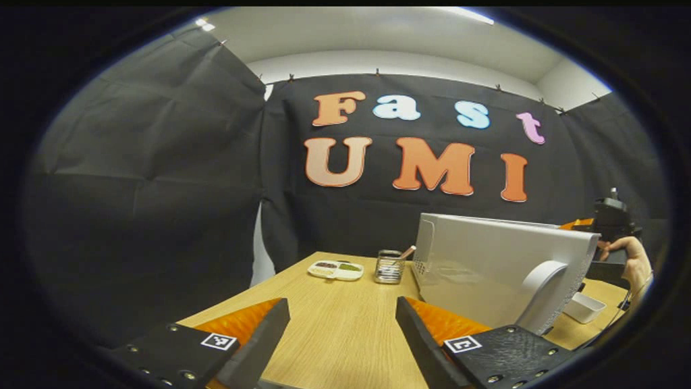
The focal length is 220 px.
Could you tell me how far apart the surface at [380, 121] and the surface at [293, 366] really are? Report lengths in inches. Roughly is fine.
43
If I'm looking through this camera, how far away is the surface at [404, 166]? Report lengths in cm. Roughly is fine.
98
